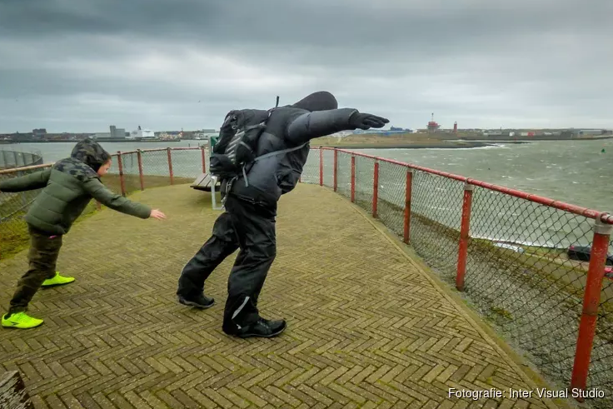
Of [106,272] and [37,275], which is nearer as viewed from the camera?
[37,275]

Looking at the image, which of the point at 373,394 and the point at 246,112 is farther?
the point at 246,112

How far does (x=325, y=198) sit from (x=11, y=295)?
7.16 metres

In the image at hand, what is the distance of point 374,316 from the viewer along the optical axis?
3.70m

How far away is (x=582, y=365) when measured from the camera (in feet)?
8.72

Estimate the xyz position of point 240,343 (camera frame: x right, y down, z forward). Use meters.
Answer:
(-0.57, 1.19, 3.23)

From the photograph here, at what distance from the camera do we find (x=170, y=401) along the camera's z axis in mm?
2550

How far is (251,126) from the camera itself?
120 inches

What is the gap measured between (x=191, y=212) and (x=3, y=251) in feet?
11.1

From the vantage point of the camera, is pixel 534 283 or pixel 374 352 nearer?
pixel 374 352

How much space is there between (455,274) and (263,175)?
3.15m

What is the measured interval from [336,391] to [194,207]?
6.99 metres

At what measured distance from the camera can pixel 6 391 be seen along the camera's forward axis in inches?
66.7

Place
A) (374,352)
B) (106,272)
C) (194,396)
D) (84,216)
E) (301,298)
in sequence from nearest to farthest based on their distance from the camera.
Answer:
(194,396)
(374,352)
(301,298)
(106,272)
(84,216)

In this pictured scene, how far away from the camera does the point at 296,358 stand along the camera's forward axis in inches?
119

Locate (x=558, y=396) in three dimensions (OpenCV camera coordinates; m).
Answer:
(1.76, 1.34, 2.63)

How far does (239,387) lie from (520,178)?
46100 millimetres

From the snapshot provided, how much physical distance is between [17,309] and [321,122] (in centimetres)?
323

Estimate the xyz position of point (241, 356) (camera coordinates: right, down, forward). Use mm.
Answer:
(-518, 1223, 3031)

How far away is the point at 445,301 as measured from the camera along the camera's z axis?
13.1ft

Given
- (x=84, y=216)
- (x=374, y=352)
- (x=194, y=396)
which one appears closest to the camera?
(x=194, y=396)

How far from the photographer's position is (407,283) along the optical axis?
176 inches

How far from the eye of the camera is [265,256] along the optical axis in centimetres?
319
